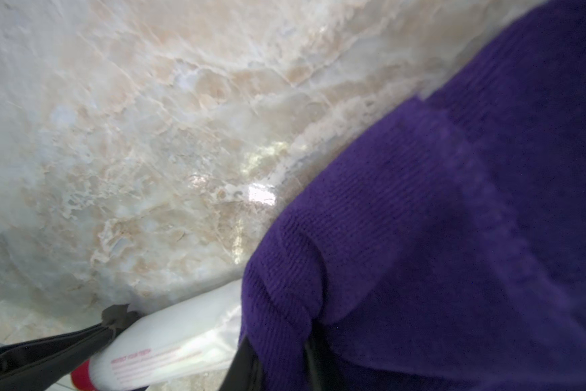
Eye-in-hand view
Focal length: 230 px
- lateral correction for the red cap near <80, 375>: left
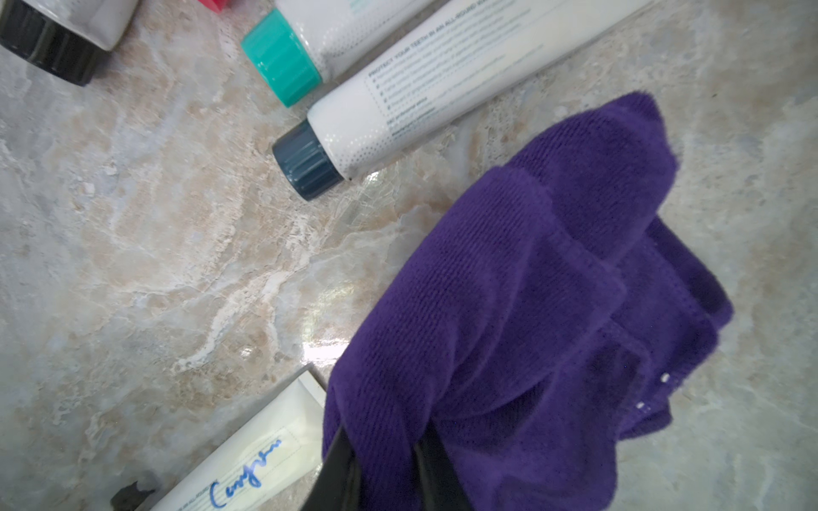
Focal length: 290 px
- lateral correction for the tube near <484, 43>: right
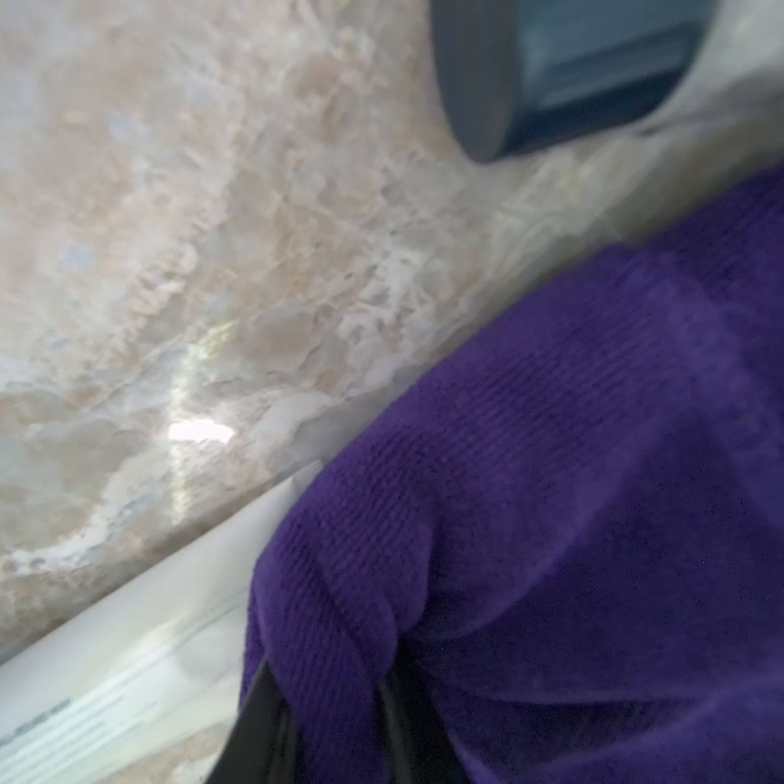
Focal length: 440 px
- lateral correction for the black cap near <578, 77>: right
